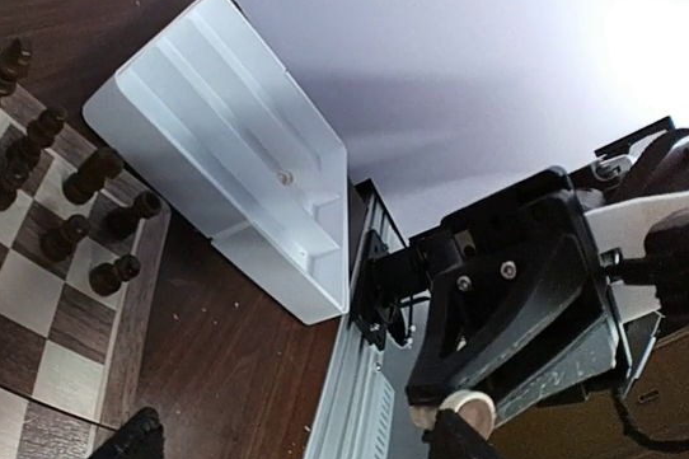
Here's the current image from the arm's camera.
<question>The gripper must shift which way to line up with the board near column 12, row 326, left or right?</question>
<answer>Hmm, left.</answer>
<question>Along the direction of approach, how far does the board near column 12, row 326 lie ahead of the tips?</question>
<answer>The board near column 12, row 326 is 1.9in ahead.</answer>
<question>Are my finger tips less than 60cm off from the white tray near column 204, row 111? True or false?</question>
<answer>true</answer>
